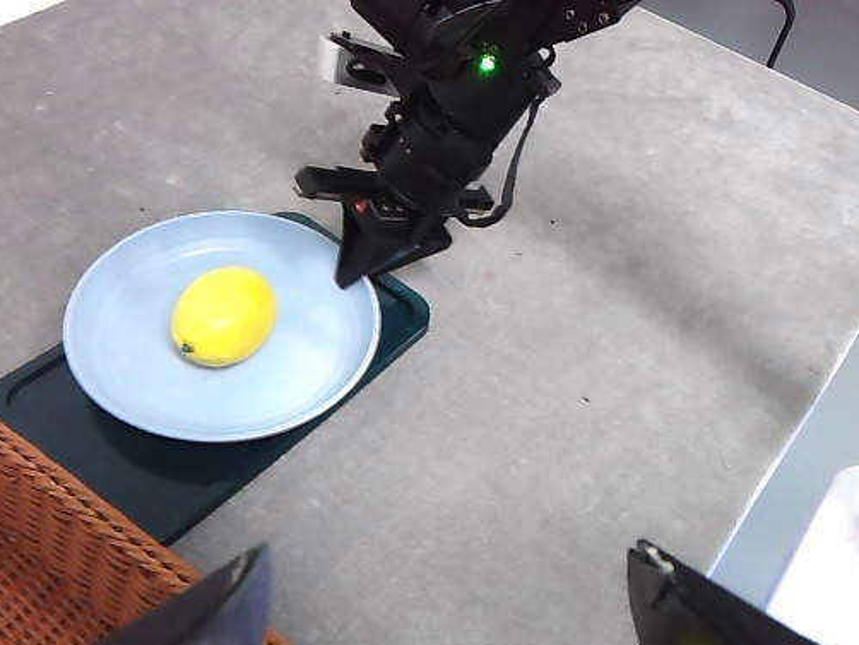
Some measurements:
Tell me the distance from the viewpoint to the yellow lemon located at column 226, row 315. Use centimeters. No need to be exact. 49 centimetres
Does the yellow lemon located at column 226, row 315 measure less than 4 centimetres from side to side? Nope
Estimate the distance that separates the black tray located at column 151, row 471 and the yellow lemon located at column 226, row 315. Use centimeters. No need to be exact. 11 centimetres
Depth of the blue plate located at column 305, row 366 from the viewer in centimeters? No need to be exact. 53 centimetres
